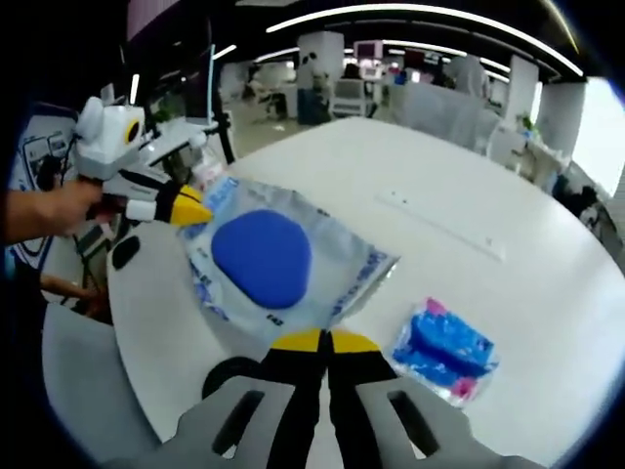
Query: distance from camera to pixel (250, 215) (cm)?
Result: About 19.5cm.
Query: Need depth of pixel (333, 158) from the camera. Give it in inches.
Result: About 21.7in.
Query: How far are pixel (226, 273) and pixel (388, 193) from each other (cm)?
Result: About 36.3cm.
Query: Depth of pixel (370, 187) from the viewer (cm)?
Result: About 44.1cm.
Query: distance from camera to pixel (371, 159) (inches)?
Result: About 21.3in.
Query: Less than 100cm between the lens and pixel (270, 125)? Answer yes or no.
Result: No.
